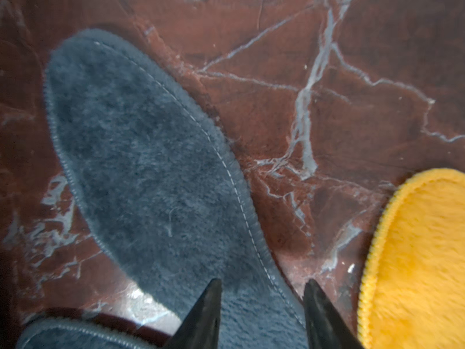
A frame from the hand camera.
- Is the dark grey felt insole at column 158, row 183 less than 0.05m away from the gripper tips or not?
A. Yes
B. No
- B
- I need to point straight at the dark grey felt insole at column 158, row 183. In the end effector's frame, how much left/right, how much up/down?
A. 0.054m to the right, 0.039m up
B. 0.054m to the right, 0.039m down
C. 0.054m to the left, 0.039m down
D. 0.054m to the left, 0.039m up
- D
